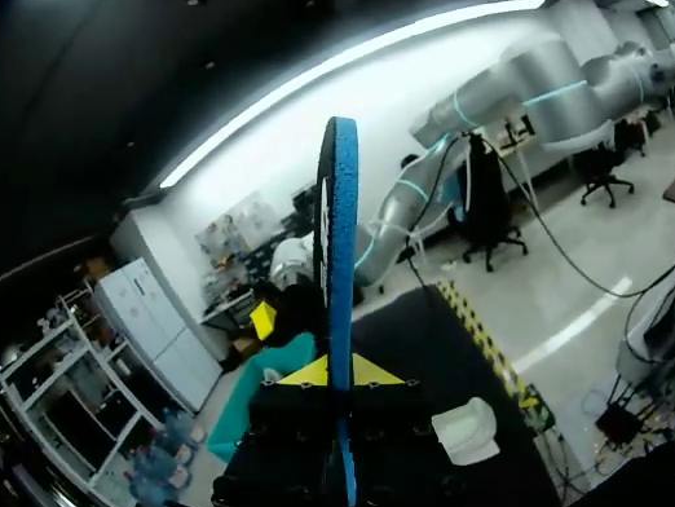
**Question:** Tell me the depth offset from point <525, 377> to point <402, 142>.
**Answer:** 1.83 meters

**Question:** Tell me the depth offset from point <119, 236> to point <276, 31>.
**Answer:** -0.70 meters

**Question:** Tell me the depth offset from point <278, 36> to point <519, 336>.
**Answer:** -1.02 meters

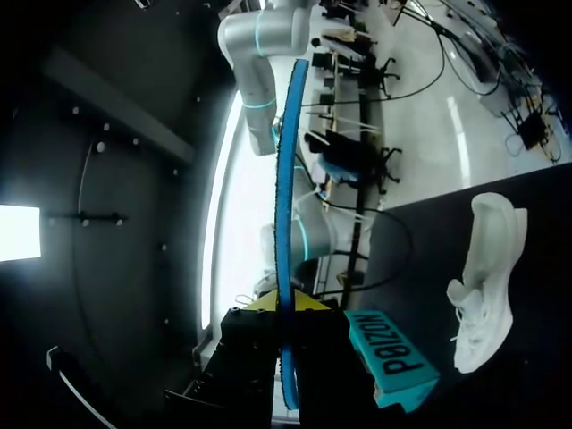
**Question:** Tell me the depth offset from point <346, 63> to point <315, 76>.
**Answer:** 0.55 meters

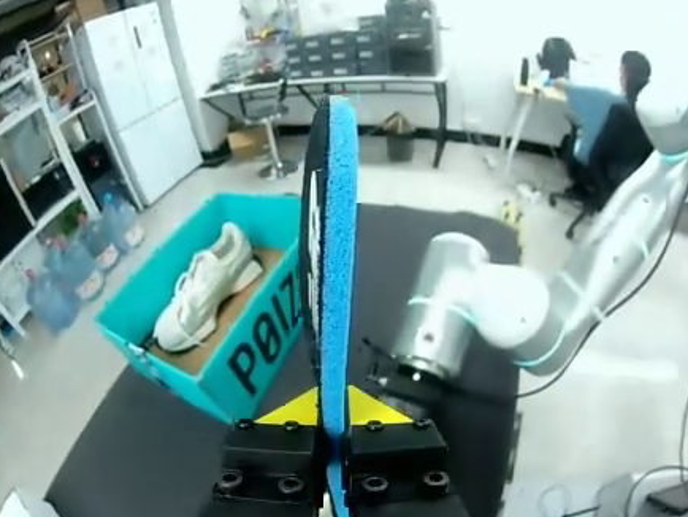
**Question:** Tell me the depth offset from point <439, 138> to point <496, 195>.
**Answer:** -0.53 meters

